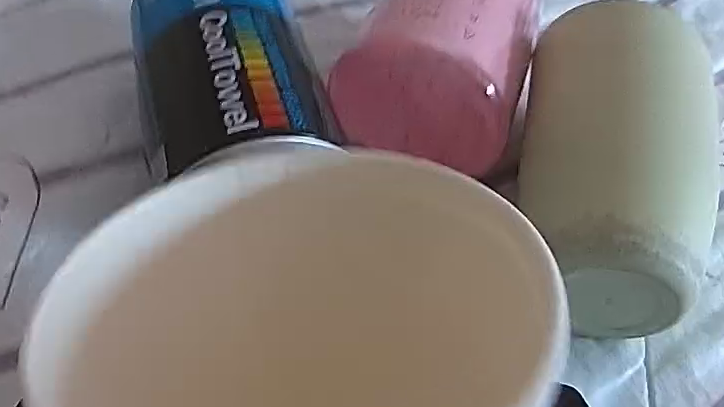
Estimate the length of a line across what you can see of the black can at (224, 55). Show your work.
Real size ≈ 5.4 cm
Opposite edges: (138, 73), (299, 41)
Size in the image = sqrt((299 - 138)^2 + (73 - 41)^2) = 164 px
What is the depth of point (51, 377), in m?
0.07
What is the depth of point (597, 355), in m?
0.18
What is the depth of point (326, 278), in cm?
8.2
